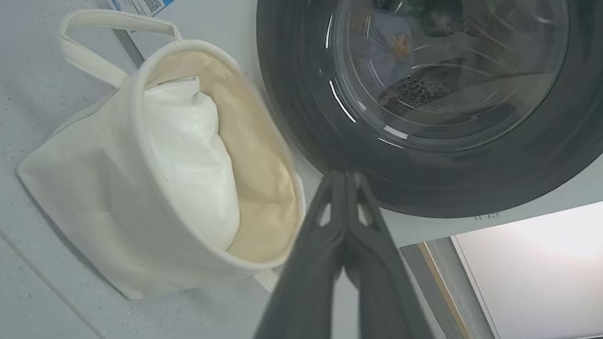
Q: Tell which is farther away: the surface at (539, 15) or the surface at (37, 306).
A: surface at (37, 306)
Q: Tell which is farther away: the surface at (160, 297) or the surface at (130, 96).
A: surface at (160, 297)
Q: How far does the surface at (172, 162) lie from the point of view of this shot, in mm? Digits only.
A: 529
